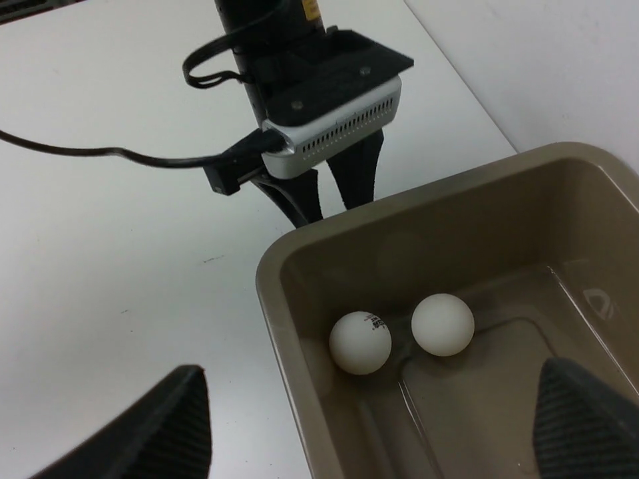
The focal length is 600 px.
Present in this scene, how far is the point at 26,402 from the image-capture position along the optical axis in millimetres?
417

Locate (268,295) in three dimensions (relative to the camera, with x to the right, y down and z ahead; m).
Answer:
(-0.028, 0.031, 0.334)

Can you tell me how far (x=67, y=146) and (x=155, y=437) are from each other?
0.52 metres

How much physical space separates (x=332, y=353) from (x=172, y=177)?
0.24 m

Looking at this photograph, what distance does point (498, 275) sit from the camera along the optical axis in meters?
0.42

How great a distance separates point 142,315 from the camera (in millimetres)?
446

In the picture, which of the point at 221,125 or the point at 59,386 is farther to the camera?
the point at 221,125

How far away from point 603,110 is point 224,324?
289mm

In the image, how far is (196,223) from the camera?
1.606ft

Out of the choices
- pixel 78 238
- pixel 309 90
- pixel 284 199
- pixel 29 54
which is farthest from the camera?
pixel 29 54

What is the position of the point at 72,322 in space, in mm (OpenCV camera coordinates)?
(-180, 61, 451)

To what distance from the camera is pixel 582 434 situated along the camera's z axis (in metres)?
0.10

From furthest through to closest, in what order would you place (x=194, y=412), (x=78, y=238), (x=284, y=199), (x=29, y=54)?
(x=29, y=54) > (x=78, y=238) > (x=284, y=199) > (x=194, y=412)

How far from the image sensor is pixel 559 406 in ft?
0.34

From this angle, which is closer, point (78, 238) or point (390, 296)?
point (390, 296)

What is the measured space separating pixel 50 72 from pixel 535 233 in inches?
19.87

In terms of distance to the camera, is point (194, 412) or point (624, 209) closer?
point (194, 412)

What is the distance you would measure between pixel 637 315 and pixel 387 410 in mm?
159

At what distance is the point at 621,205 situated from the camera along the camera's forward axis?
13.22 inches

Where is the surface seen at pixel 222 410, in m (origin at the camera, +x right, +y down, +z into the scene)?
(-0.063, 0.112, 0.398)

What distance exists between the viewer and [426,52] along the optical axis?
581 mm

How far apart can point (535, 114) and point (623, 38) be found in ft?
0.38

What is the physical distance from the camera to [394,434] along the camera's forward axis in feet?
1.19
